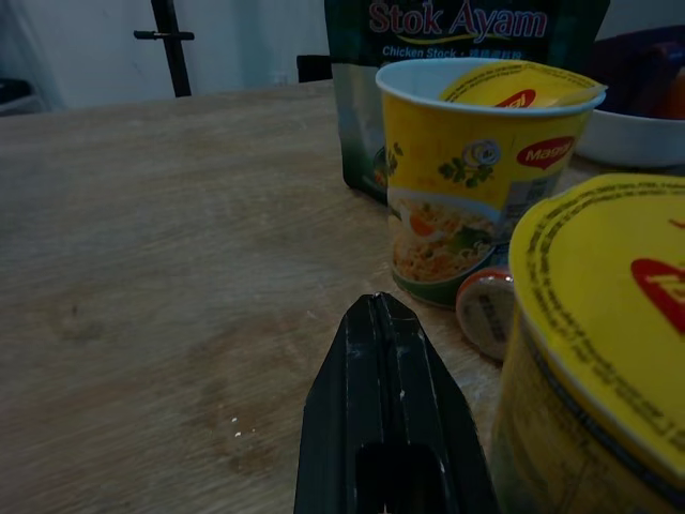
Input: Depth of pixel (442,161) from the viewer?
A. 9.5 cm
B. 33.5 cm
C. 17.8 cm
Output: C
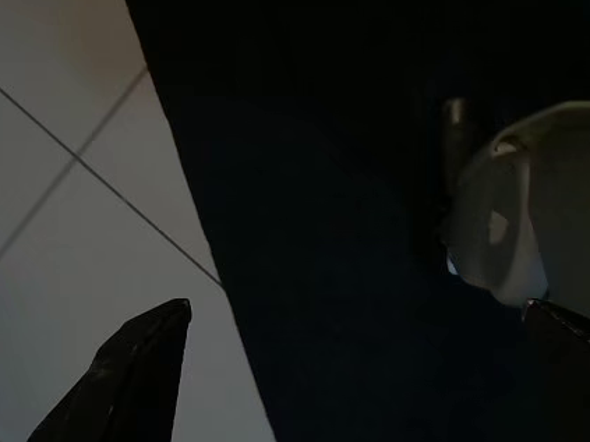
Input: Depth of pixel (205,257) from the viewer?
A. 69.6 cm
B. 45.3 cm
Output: A
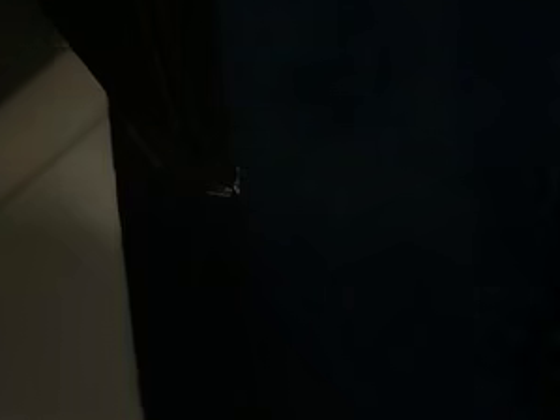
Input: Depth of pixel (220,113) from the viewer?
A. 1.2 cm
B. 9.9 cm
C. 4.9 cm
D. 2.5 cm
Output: B
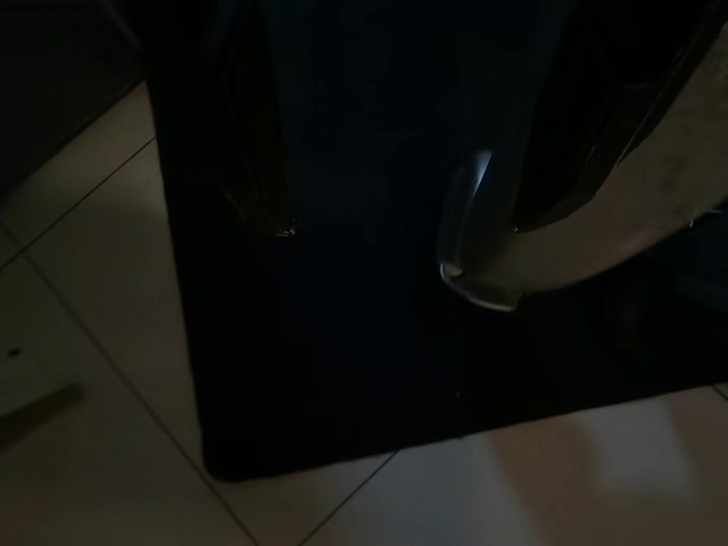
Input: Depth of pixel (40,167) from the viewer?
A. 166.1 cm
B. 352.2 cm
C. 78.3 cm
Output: C
